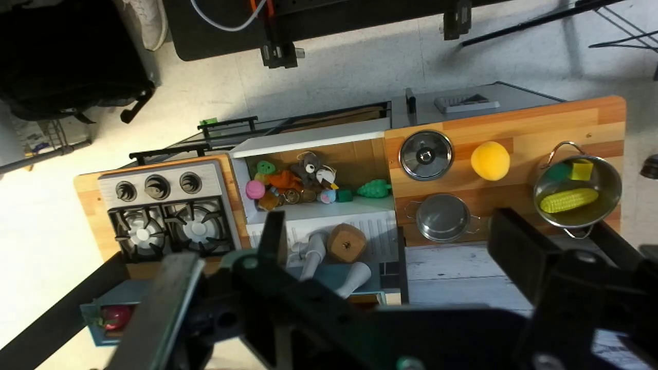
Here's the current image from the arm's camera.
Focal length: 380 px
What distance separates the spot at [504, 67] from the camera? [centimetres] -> Approximately 120.3 centimetres.
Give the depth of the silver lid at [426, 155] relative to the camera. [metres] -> Depth: 0.733 metres.
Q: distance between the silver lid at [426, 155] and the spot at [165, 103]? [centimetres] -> It comes to 108.5 centimetres.
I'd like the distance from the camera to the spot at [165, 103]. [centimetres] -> It's about 141.6 centimetres away.
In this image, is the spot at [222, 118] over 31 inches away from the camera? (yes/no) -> Yes.
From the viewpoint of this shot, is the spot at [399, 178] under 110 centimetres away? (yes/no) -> Yes.
